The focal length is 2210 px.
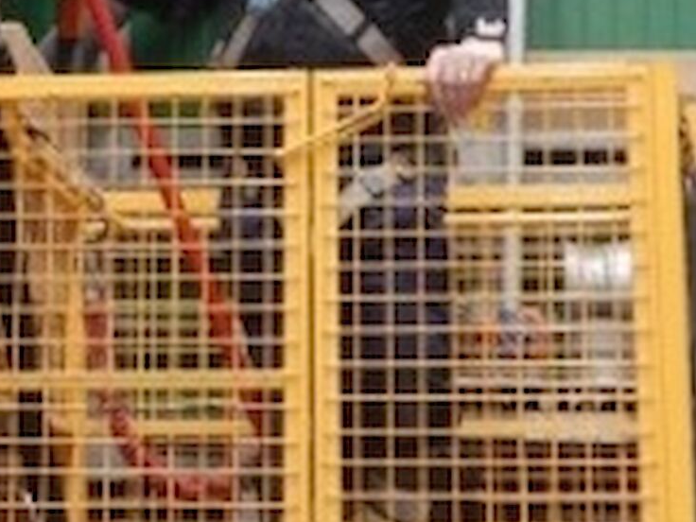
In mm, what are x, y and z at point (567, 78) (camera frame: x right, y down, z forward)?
(334, -278, 3362)

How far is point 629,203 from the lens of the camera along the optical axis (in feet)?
11.0

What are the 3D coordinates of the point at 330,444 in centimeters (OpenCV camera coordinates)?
(-3, 28, 332)

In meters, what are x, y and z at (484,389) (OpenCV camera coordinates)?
(0.21, 0.19, 3.36)

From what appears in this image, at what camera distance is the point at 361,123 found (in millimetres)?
3386

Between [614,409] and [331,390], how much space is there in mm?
428

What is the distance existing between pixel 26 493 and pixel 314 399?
0.47 meters

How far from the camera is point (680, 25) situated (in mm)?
9512

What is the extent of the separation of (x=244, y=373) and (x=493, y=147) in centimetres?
52

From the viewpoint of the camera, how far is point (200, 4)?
444 cm

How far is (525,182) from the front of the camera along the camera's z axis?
3.42 meters

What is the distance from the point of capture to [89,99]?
3.49m

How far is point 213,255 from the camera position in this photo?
11.4 feet

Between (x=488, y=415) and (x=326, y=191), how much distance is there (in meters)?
0.42

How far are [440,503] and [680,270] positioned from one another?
504mm

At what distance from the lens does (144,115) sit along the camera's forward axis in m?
3.48

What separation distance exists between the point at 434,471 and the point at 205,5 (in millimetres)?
1450

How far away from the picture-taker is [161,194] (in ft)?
11.7
